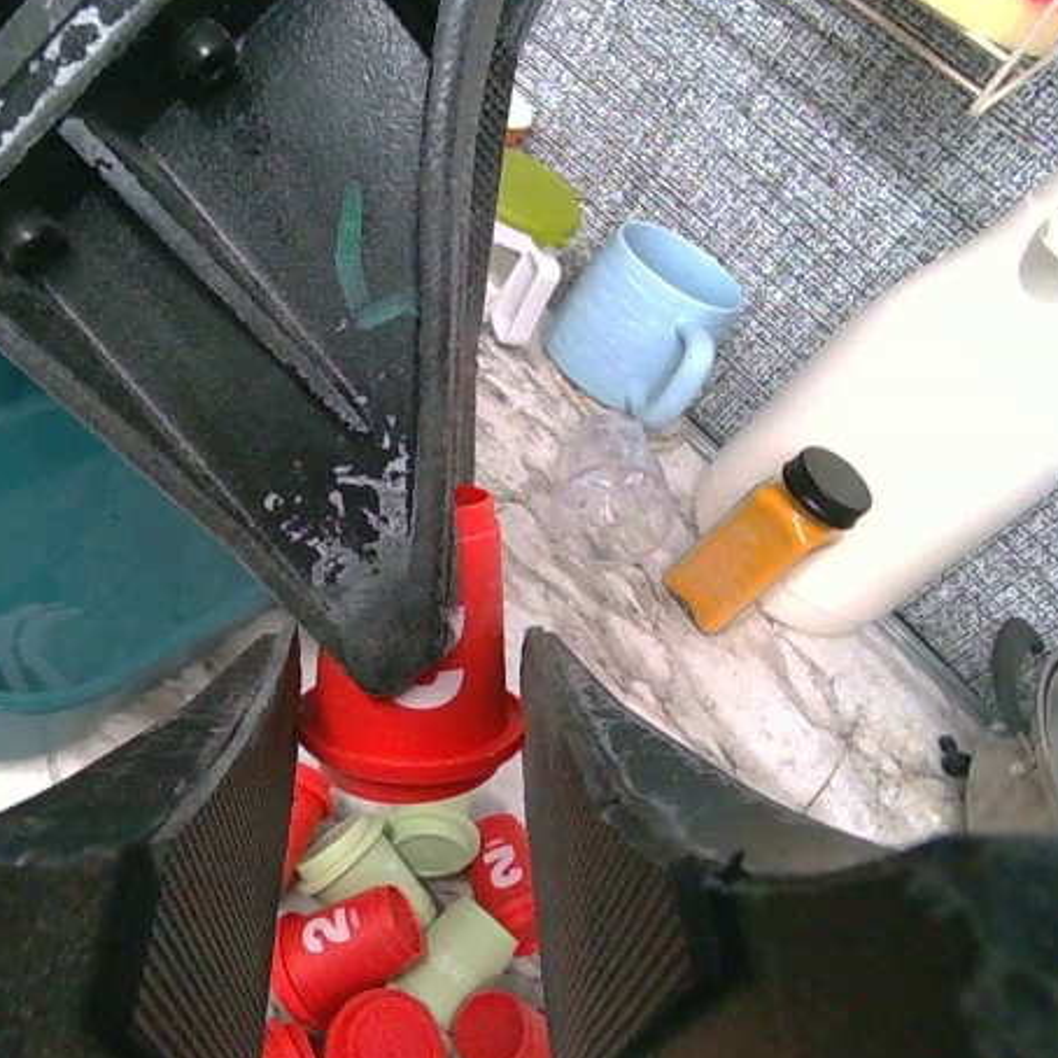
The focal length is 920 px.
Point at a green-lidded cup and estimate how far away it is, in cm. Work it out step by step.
Pixel: (469, 954)
Endpoints: (420, 1000), (493, 919)
Span in the image = √((493 - 420)² + (1000 - 919)²) = 109 px
True span ≈ 3.4 cm
Depth = focal length · true span / span in the image = 920 · 3.4 / 109 = 28.7 cm
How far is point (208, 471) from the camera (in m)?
0.118
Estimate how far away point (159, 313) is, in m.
0.113
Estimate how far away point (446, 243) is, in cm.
10.5
